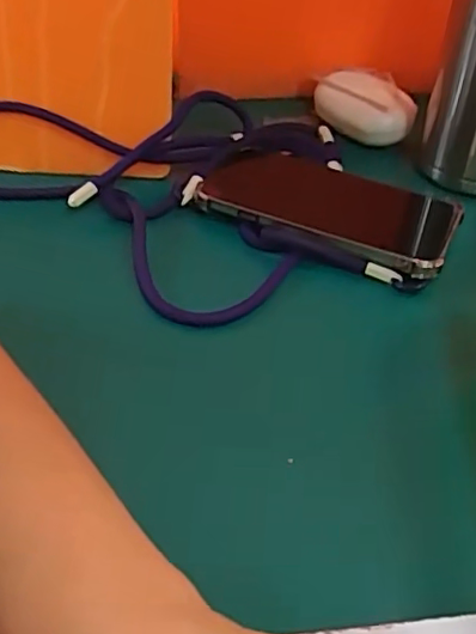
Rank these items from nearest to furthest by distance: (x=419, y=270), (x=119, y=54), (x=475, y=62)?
1. (x=419, y=270)
2. (x=475, y=62)
3. (x=119, y=54)

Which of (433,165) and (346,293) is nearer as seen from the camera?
(346,293)

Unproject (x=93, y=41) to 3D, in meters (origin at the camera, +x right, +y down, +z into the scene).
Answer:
(-0.101, -0.194, 0.482)

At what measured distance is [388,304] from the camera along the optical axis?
1.335 ft

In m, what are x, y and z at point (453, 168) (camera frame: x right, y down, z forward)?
(0.154, -0.106, 0.481)

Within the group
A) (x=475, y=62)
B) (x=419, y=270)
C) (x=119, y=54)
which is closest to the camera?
(x=419, y=270)

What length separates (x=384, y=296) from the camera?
1.344 ft

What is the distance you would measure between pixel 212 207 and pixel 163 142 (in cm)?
6.4

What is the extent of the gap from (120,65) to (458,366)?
0.331 m

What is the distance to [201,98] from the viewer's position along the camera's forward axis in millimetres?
479

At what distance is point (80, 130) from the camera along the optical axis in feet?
1.525

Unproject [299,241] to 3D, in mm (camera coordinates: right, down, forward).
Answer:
(38, -47, 419)

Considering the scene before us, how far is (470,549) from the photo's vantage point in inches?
14.60

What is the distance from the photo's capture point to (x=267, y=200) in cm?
48.6

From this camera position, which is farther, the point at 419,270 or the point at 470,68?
the point at 470,68

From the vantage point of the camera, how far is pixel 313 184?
479 millimetres

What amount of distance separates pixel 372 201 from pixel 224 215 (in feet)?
0.354

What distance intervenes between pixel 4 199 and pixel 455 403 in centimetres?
31.4

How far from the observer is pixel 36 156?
47.1 cm

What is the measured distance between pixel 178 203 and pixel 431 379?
19.9 cm

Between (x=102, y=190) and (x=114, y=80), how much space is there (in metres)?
0.130

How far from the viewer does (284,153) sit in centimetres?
49.2

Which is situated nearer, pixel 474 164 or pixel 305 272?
pixel 305 272
